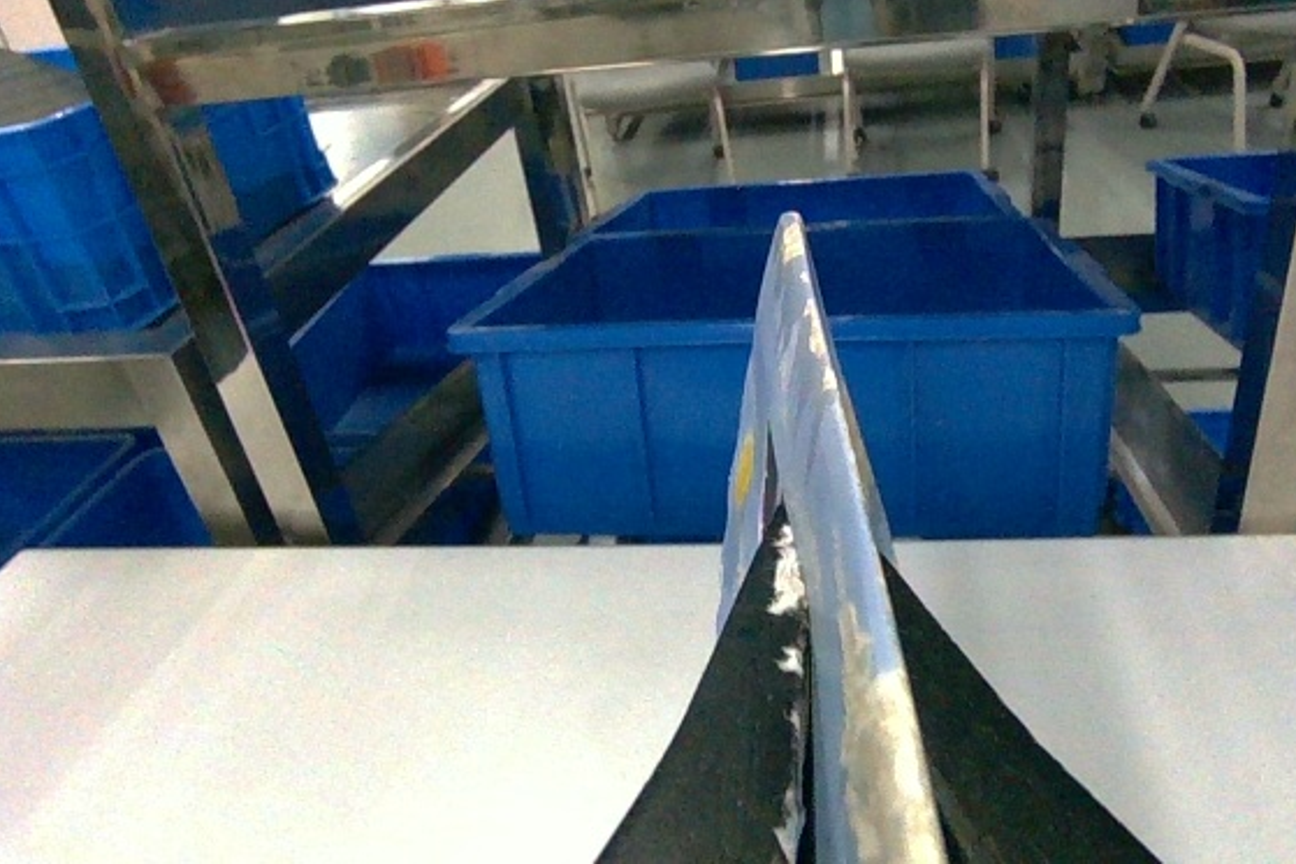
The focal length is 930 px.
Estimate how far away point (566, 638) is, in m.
0.56
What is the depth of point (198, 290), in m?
0.59
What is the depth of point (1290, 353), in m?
0.51
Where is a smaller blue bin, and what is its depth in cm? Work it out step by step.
Pixel: (923, 193)
Edge pixels: (609, 212), (1005, 193)
Span in pixels = sqrt((1005 - 609)**2 + (212 - 193)**2) = 396 px
Real span ~ 47.6 cm
Depth = focal length * real span / span in pixels = 930 * 47.6 / 396 = 111.8 cm
